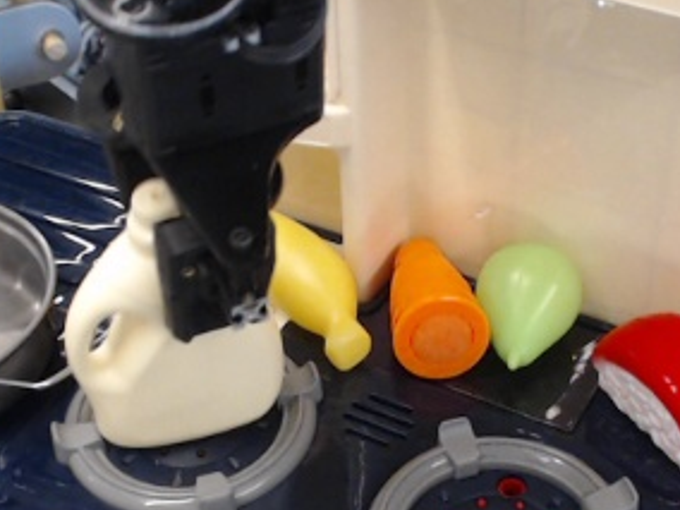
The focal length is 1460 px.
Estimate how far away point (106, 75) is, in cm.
38.8
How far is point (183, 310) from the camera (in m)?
0.38
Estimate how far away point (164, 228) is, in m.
0.37
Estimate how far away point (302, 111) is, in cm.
36.8
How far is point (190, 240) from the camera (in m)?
0.36
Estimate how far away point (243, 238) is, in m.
0.35
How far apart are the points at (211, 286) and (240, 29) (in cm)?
7.0
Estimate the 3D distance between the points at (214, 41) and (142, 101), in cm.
2.3
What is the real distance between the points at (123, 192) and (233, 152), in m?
0.07
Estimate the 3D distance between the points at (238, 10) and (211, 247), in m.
0.06
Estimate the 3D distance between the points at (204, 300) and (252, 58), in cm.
7.6
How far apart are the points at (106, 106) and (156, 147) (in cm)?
4.1
